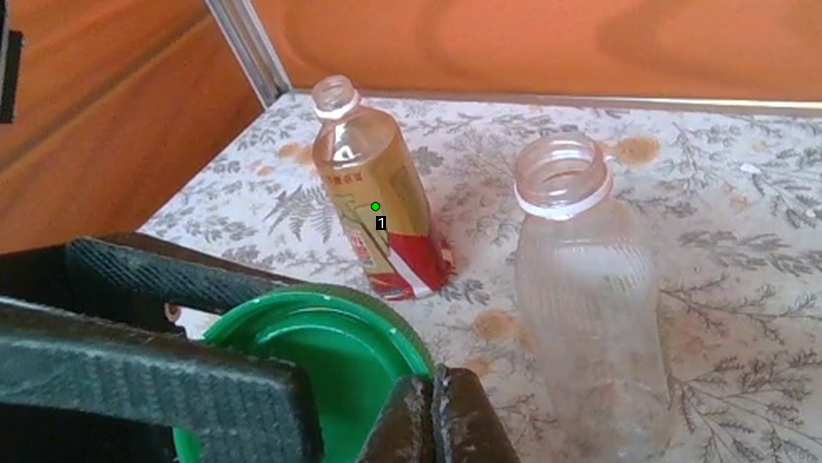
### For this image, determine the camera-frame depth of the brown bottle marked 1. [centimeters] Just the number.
45.4

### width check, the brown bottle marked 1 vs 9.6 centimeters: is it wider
no

